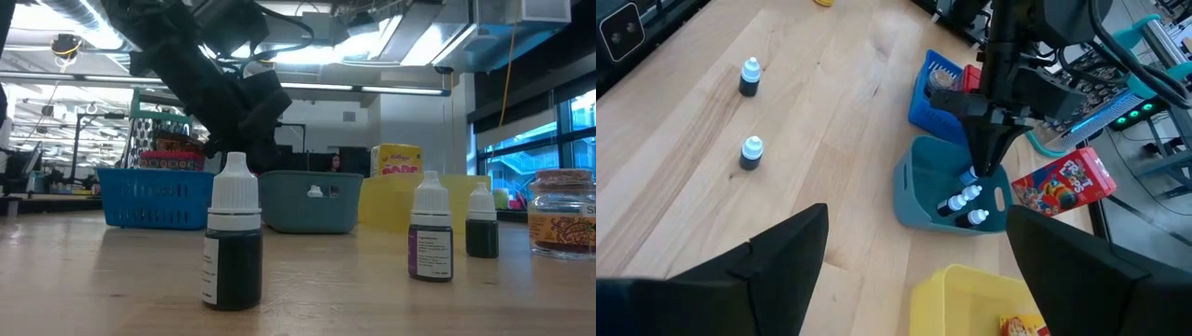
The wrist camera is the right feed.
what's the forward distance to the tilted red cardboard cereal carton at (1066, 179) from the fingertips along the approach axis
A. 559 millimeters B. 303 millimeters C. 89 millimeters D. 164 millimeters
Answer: B. 303 millimeters
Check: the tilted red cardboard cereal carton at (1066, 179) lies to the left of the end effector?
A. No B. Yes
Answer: A. No
